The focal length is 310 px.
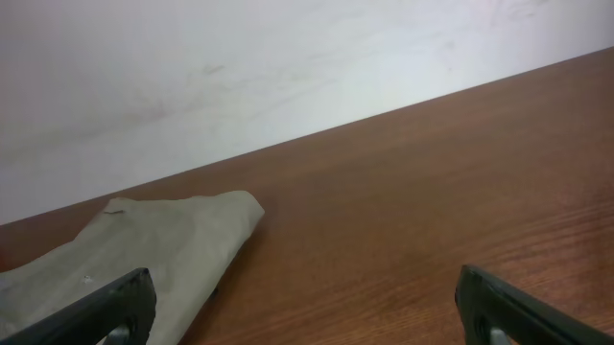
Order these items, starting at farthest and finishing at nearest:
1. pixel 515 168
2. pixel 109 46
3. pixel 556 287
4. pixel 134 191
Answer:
pixel 134 191 > pixel 109 46 > pixel 515 168 > pixel 556 287

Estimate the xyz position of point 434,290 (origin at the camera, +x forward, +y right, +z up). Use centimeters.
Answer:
(27.7, 11.2, -10.5)

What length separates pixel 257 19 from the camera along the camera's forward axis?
1.700 feet

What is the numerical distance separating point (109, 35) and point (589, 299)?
26.25 inches

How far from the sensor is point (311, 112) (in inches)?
24.27

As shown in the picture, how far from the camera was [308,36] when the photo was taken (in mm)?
547

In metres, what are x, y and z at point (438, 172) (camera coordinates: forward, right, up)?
(0.429, 0.180, 0.002)

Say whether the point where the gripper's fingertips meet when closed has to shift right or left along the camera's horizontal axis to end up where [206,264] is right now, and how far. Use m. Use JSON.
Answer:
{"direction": "left", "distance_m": 0.099}

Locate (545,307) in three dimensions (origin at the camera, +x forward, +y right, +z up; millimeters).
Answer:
(67, 52, -29)

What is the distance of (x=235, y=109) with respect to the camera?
585 millimetres

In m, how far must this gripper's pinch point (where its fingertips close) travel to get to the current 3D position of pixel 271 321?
0.222

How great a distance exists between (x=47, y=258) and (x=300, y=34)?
49.1 cm

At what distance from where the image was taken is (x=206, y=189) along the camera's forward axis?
21.15 inches

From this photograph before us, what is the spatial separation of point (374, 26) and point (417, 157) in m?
0.262

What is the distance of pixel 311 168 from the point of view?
20.37 inches

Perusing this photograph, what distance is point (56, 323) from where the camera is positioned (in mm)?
62

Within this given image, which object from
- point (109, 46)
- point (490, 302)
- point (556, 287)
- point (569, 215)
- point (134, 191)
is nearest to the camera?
point (490, 302)

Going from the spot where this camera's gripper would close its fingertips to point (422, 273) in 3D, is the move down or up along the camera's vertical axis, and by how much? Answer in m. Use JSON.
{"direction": "down", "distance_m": 0.062}

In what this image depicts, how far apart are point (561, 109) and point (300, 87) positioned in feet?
1.432

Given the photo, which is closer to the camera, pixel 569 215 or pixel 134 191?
pixel 569 215

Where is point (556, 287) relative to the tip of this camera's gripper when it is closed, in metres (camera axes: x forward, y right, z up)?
(0.158, 0.206, -0.061)

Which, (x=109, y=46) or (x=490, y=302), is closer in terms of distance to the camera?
(x=490, y=302)

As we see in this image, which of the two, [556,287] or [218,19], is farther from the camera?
[218,19]

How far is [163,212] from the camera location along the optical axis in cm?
38.9

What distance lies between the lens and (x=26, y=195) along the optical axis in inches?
23.01

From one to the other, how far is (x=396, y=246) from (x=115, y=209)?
0.385 m

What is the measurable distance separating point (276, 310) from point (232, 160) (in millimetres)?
374
